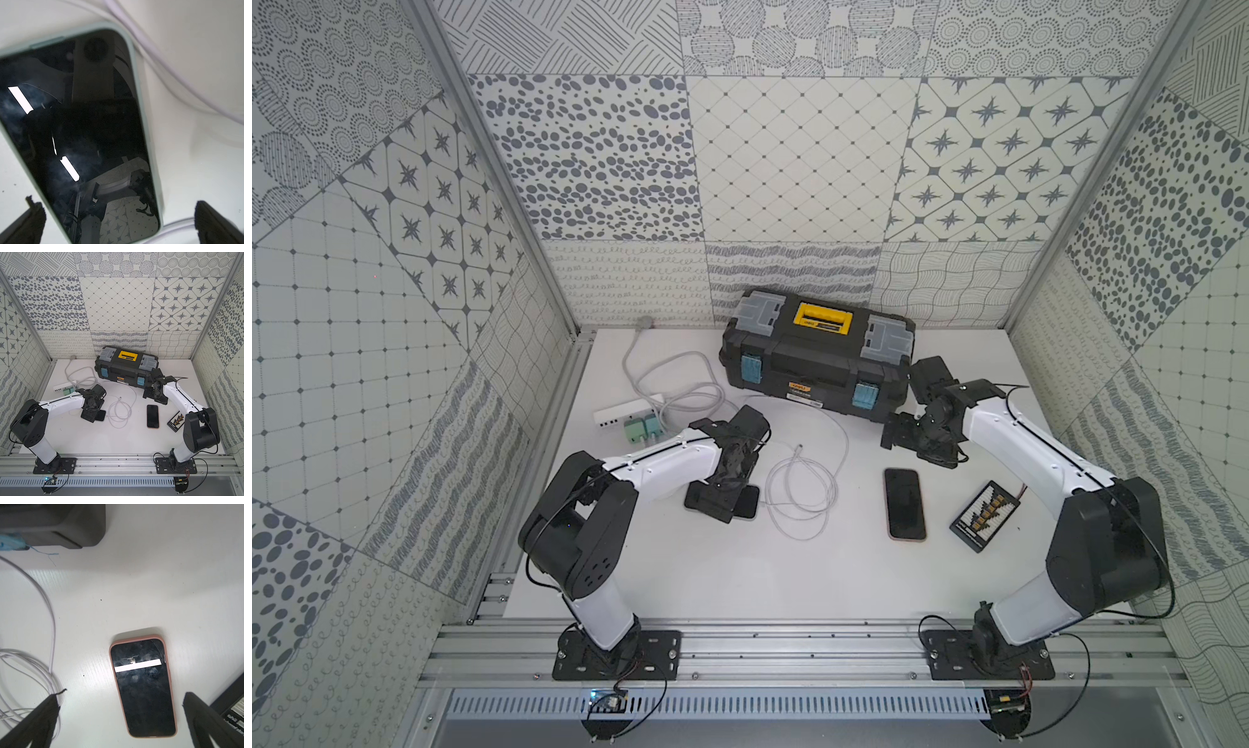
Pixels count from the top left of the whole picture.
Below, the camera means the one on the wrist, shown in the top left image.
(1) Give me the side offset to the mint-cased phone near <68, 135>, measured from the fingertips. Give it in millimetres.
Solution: Left 31 mm
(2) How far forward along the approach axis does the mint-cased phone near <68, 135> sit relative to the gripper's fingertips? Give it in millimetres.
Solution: 17 mm
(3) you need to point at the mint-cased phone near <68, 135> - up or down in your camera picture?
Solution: Up
